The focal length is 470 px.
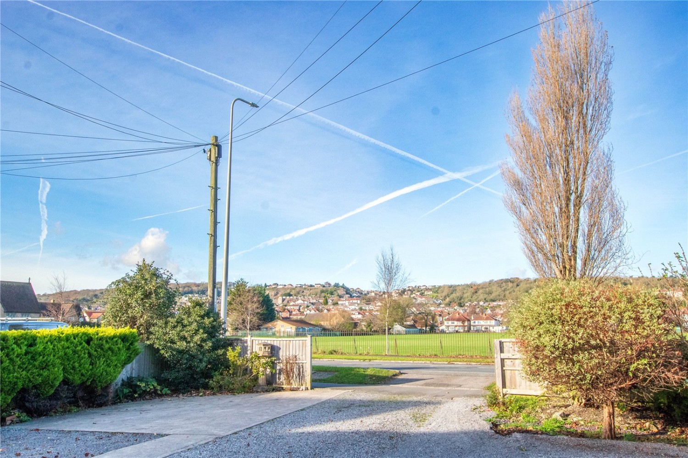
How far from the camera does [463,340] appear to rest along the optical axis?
4081cm

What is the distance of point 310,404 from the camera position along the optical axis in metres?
11.5

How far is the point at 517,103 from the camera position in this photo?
16938 millimetres

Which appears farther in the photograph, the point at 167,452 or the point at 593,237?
the point at 593,237

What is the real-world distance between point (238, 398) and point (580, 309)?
9229 mm

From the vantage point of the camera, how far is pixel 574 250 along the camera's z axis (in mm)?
14984

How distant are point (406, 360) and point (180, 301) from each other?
1640 centimetres

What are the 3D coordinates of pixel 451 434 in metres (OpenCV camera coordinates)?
(1.85, 3.54, 8.06)

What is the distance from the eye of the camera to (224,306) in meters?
15.8

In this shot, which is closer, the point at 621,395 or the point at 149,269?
the point at 621,395

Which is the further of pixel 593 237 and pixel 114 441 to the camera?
pixel 593 237

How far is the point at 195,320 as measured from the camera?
562 inches

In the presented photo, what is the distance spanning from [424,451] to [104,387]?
9017mm

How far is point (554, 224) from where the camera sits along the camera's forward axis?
50.0ft

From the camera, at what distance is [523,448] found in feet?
23.2

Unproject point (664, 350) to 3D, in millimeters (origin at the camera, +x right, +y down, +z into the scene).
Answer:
(4987, 1896, 7273)

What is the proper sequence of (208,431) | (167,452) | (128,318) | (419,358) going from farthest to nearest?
(419,358) → (128,318) → (208,431) → (167,452)

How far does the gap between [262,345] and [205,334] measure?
178 cm

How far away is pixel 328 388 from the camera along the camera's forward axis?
14.7m

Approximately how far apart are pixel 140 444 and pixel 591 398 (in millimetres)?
7843

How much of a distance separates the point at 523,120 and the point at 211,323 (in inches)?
495

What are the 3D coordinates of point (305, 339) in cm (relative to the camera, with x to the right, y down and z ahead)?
(-120, 345, 1462)

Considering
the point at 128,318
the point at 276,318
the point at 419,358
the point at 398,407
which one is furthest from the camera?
the point at 276,318
